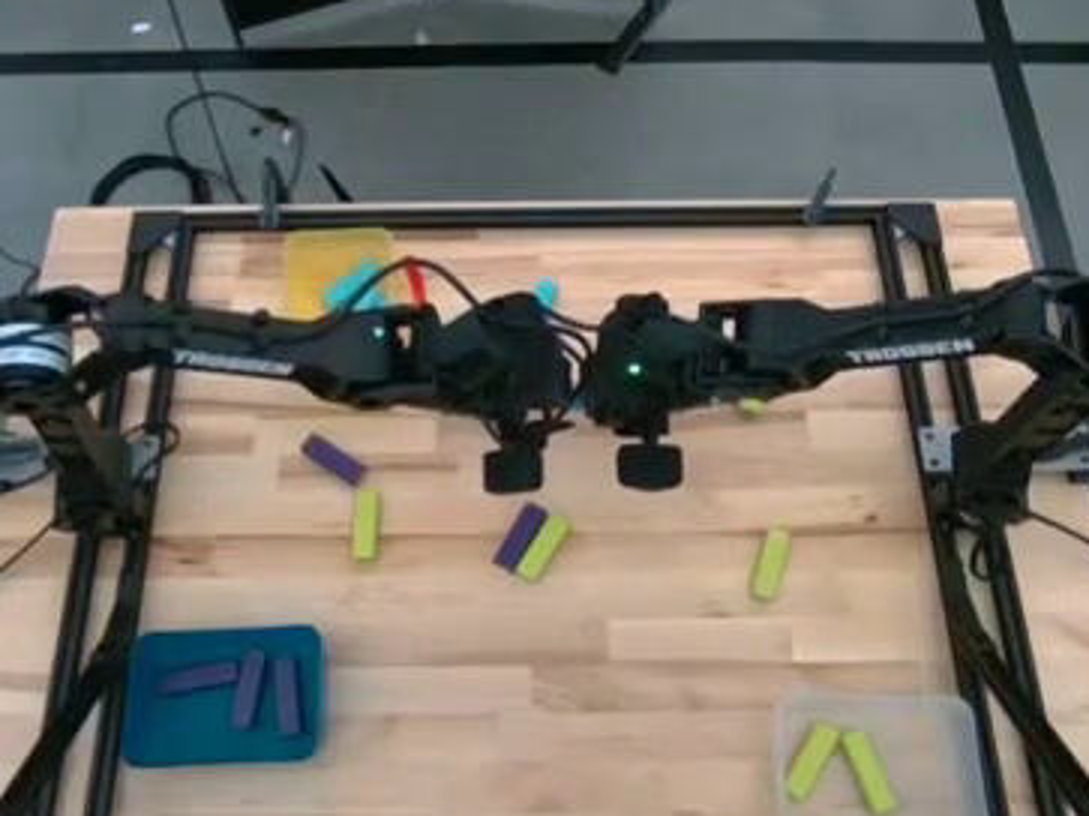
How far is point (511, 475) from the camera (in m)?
0.868
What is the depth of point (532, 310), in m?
0.902
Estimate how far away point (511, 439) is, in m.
0.890
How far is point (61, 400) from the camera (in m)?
0.688
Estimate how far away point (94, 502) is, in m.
0.908
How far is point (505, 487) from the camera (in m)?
0.875
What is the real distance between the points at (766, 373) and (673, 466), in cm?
18.2
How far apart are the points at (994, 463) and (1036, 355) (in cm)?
23.0
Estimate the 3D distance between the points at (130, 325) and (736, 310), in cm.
47.6
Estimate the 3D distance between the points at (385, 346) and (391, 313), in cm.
3.6
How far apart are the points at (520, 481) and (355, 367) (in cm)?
19.9
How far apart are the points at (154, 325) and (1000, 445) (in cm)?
72.7
